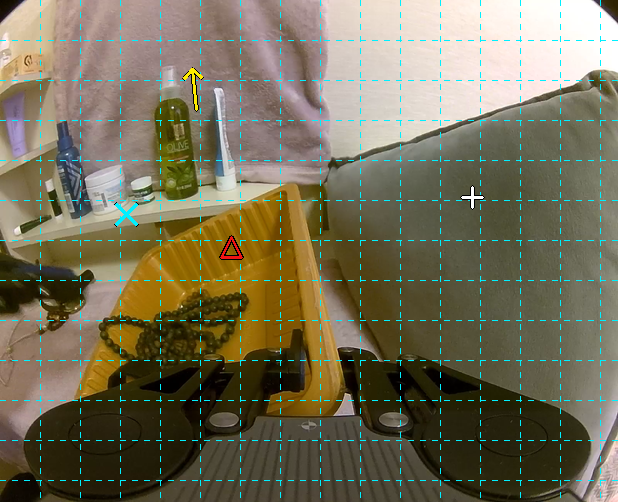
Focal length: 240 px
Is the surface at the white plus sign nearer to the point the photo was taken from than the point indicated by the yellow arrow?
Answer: Yes.
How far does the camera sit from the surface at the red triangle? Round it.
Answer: 0.28 m.
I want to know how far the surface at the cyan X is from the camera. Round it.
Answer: 0.27 m.
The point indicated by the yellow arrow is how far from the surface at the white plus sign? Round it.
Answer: 0.33 m.
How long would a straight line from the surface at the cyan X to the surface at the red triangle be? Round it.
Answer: 0.15 m.
